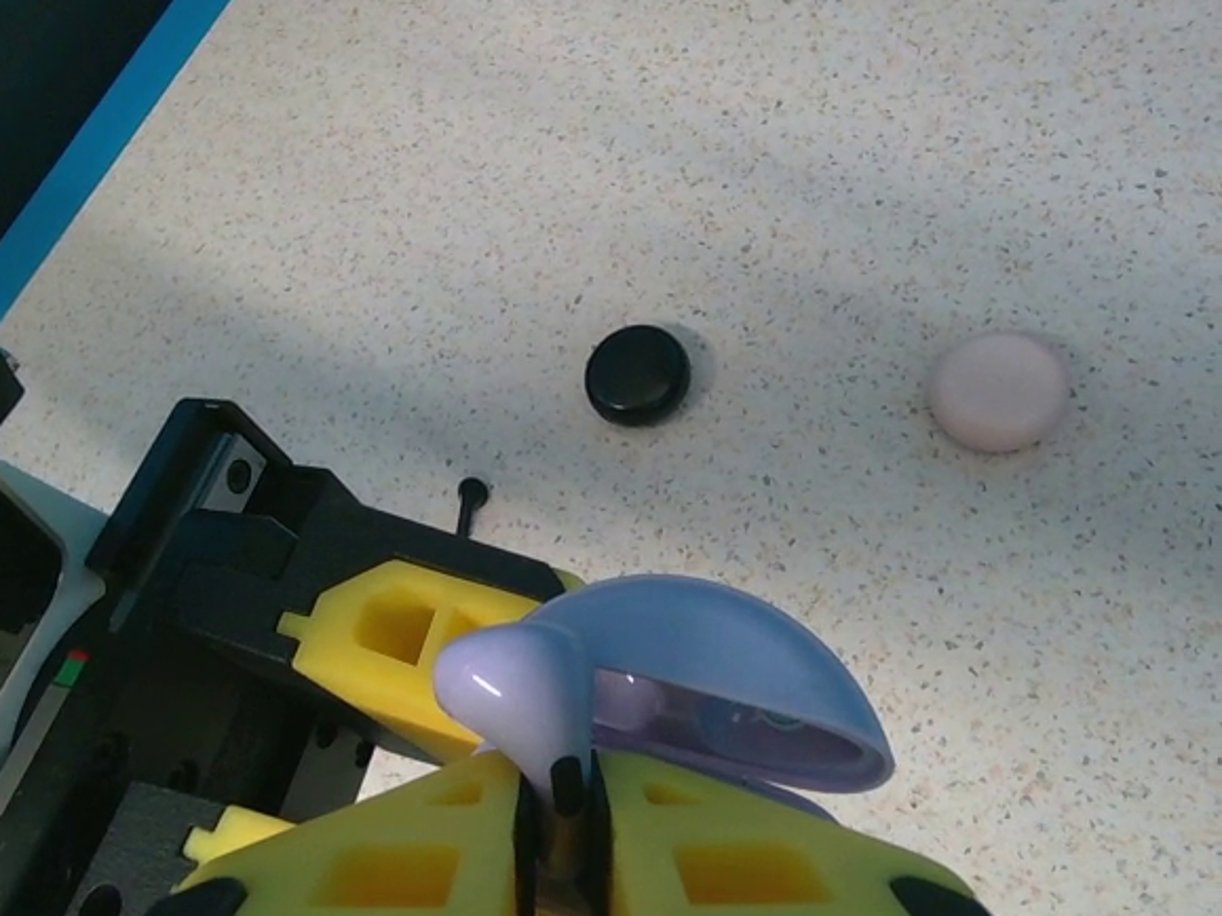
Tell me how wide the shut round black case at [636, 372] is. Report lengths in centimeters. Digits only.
4.7

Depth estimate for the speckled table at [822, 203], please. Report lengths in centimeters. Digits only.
39.2

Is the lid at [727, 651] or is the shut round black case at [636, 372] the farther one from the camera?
shut round black case

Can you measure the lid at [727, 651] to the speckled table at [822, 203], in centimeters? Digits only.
35.3

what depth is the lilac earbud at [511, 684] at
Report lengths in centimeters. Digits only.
7.9

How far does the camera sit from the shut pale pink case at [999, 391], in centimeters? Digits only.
32.1

